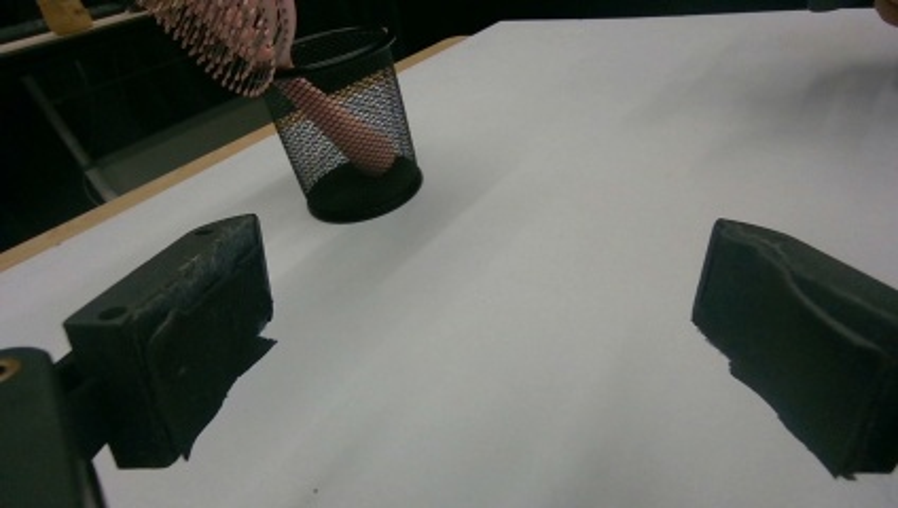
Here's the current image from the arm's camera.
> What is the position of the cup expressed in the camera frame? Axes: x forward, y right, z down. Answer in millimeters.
(252, -64, -86)
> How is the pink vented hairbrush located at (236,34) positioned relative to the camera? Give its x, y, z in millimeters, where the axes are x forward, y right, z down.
(224, -104, -108)
